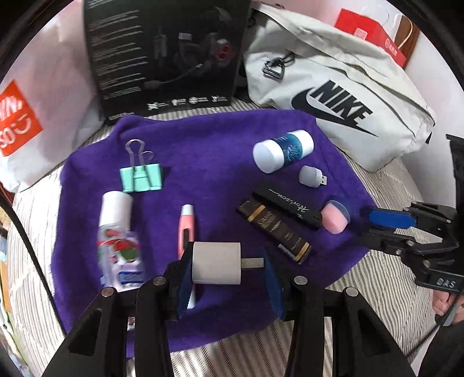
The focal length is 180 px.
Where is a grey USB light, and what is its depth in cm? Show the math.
Location: (312, 176)
Edge pixels: (310, 187), (315, 167)
Size in pixels = √((315 - 310)² + (187 - 167)²) = 21 px
Actual size ≈ 2.3 cm
Depth = focal length · actual size / size in pixels = 180 · 2.3 / 21 = 19.7 cm
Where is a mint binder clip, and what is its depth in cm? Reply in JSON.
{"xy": [141, 177], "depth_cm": 16.2}
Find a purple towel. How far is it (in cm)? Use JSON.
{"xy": [220, 145], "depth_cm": 21.1}
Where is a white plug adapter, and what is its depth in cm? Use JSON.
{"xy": [216, 267], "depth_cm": 9.6}
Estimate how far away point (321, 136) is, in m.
0.214
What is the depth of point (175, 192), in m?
0.174
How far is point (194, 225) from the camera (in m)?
0.150
